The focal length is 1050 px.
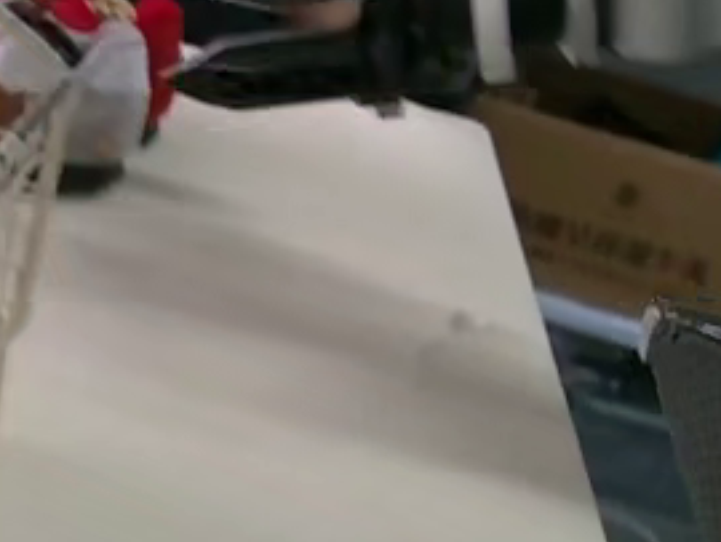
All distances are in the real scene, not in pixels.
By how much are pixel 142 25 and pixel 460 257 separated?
175 mm

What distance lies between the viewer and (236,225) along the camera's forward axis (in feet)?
1.43

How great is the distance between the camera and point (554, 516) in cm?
33.8

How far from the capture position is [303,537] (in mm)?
290

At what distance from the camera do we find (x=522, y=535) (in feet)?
1.07

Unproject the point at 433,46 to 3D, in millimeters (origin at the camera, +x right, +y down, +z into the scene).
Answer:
(24, -77, 365)

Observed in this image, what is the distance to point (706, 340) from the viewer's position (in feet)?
0.32

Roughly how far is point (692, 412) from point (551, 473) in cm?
26.4

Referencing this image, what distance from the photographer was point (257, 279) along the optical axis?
0.40m

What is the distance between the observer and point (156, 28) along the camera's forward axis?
1.515ft

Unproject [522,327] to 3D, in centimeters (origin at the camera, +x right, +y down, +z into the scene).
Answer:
(6.3, 2.2, 43.8)

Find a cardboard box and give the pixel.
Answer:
(666, 220)

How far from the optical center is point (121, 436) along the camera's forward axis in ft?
0.98

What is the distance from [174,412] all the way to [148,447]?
21 mm

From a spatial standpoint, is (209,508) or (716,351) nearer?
(716,351)

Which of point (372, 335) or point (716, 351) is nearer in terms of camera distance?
point (716, 351)

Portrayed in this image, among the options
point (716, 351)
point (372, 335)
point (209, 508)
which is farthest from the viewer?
point (372, 335)
